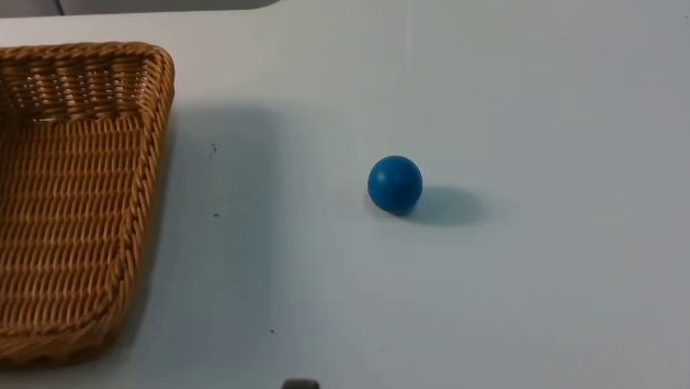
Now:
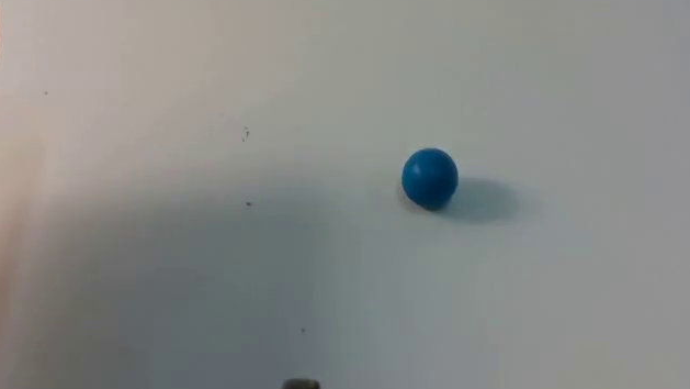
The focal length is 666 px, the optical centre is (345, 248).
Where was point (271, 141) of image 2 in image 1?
[239, 157]
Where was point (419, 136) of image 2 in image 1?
[384, 150]
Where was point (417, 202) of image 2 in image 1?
[383, 208]
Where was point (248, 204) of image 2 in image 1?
[216, 216]
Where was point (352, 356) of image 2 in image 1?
[322, 356]
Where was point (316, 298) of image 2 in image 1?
[285, 302]
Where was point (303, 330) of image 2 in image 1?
[271, 333]
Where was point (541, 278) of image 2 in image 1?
[507, 277]
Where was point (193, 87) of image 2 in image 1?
hidden
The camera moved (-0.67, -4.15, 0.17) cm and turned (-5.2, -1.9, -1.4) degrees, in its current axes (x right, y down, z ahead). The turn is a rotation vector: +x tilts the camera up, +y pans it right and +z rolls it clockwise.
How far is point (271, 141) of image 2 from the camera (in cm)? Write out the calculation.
Match in image 1: (239, 157)
Lens distortion: small
Without the rotation = (239, 157) rotated by (5.2, 1.9, 1.4) degrees = (263, 93)
Disparity in y = 93 - 141 = -48 px
Pixels from centre = 93 - 248 = -155 px
Depth = (focal length · move down - pixels from centre · move ahead) / disparity = (666 · (-4.15) - (-155) · 0.17) / (-48) = (-2763.9 - (-26.35)) / (-48) = -2737.55 / (-48) = 57.0 cm
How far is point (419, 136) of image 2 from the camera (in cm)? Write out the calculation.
Match in image 1: (384, 150)
Lens distortion: small
Without the rotation = (384, 150) rotated by (5.2, 1.9, 1.4) degrees = (410, 88)
Disparity in y = 88 - 136 = -48 px
Pixels from centre = 88 - 248 = -160 px
Depth = (focal length · move down - pixels from centre · move ahead) / disparity = (666 · (-4.15) - (-160) · 0.17) / (-48) = (-2763.9 - (-27.2)) / (-48) = -2736.7 / (-48) = 57.0 cm
